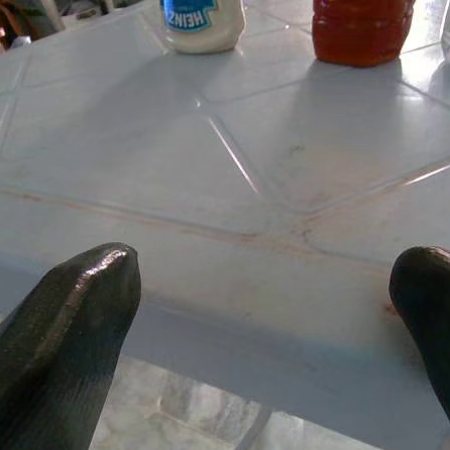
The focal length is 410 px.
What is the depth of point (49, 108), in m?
0.240
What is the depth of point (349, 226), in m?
0.134
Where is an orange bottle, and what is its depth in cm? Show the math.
Position in the image: (356, 32)
Edge pixels: (313, 33), (408, 33)
Apparent size = 408 - 313 = 95 px
Real size ≈ 5.6 cm
Distance from the camera = focal length * real size / apparent size = 410 * 5.6 / 95 = 24.2 cm
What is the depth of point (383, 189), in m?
0.148
